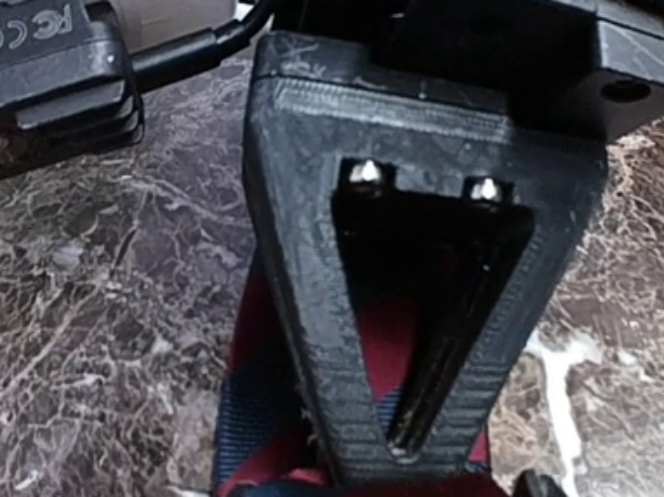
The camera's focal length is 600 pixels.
(1) Which is at less depth: the spot at (16, 367) or the spot at (199, 273)?
Solution: spot at (16, 367)
(2) Which is at less depth: the spot at (444, 266) or the spot at (72, 337)?
Solution: spot at (444, 266)
(3) What distance separates the spot at (416, 459) from the camera (cm)? Number only.
Solution: 9.9
(4) depth from camera for the spot at (193, 53)
(Unit: cm) Number only.
Solution: 11.2
(5) Depth to the spot at (259, 16), please. (Unit: cm) Number only.
Solution: 11.4
(6) Judging from the image, how far is the spot at (444, 266) from the spot at (416, 459) (cm)? Number only.
Solution: 4.3
(7) Please compute the straight-line distance between the spot at (193, 53) and the spot at (16, 367). (Unit: cm) Number only.
Solution: 9.6
